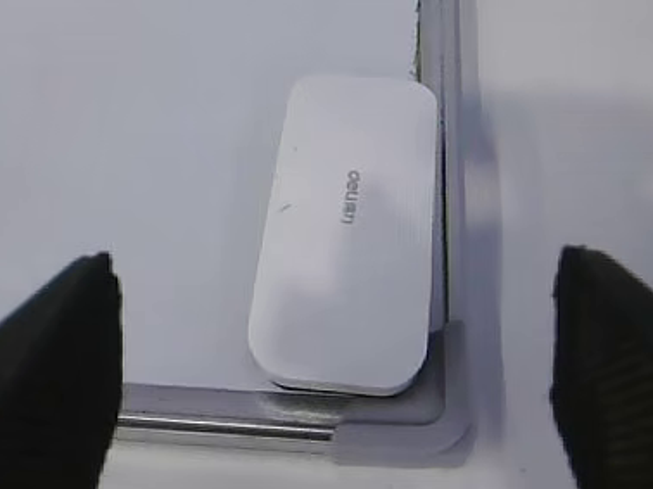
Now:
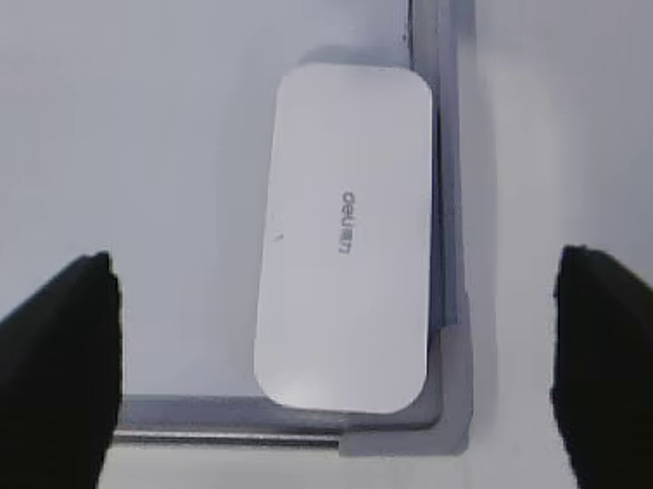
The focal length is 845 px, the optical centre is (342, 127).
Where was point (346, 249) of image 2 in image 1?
[349, 220]
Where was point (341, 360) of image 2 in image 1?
[338, 327]
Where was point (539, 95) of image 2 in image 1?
[542, 130]
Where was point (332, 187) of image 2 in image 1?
[339, 165]
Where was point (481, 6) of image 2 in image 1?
[485, 55]
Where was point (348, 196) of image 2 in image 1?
[353, 174]
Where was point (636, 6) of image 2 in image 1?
[632, 61]
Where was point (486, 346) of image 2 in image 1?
[491, 357]
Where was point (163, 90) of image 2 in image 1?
[178, 108]
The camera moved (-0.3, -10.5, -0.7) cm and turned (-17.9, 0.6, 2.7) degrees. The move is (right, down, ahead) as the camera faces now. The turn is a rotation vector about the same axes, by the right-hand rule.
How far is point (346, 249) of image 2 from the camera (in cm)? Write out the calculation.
In image 1: (349, 220)
Lens distortion: small
Corrected for the turn = (349, 220) rotated by (17.9, -0.6, -2.7) degrees = (338, -47)
Parallax in y = -47 − 249 = -296 px
Pixels from centre = -47 − 127 = -174 px
Depth = (focal length × move down − pixels from centre × move ahead) / parallax = (845 × (-10.5) − (-174) × (-0.7)) / (-296) = (-8872.5 − 121.8) / (-296) = -8994.3 / (-296) = 30.4 cm
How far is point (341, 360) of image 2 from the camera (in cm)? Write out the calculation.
In image 1: (338, 327)
Lens distortion: small
Corrected for the turn = (338, 327) rotated by (17.9, -0.6, -2.7) degrees = (332, 60)
Parallax in y = 60 − 360 = -300 px
Pixels from centre = 60 − 127 = -67 px
Depth = (focal length × move down − pixels from centre × move ahead) / parallax = (845 × (-10.5) − (-67) × (-0.7)) / (-300) = (-8872.5 − 46.9) / (-300) = -8919.4 / (-300) = 29.7 cm
